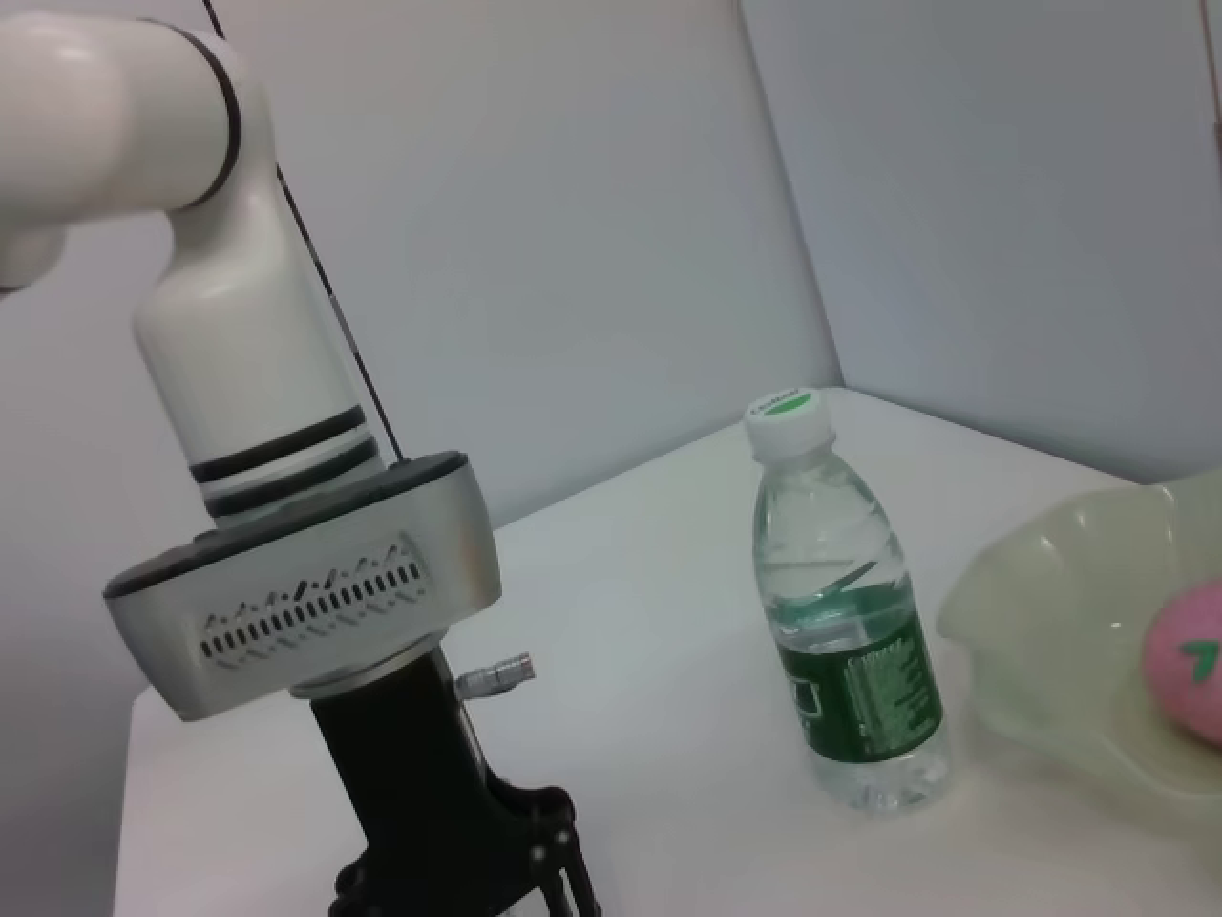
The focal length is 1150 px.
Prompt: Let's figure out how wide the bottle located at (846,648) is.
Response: About 59 millimeters

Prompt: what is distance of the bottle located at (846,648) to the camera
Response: About 456 millimeters

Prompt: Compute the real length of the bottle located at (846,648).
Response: About 184 millimeters

